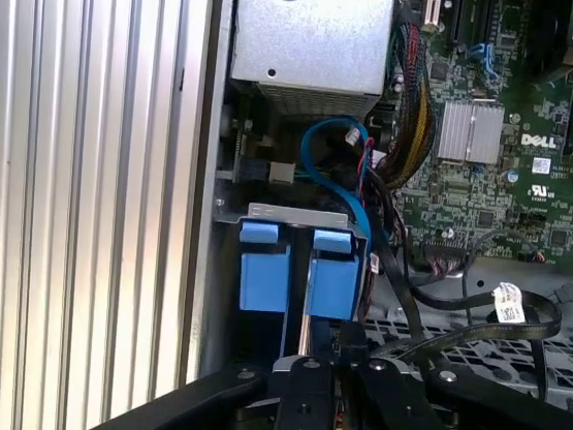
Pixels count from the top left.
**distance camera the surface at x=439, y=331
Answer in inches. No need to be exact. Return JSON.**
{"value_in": 12}

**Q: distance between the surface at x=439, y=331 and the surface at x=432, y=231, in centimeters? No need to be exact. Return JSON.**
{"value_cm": 8}

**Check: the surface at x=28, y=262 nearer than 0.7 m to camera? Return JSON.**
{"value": true}

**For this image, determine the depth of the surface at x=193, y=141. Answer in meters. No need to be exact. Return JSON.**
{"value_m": 0.34}

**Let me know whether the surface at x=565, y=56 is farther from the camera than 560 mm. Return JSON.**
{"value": false}

